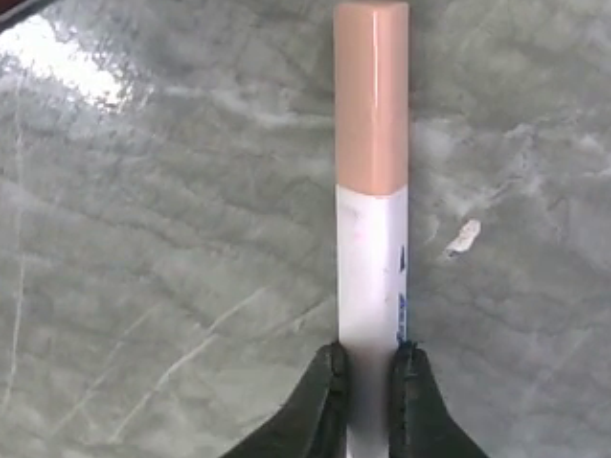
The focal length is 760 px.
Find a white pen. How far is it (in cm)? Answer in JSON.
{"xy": [370, 27], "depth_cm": 11.8}
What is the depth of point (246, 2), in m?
0.126
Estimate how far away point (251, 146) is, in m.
0.135
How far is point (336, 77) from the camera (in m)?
0.126
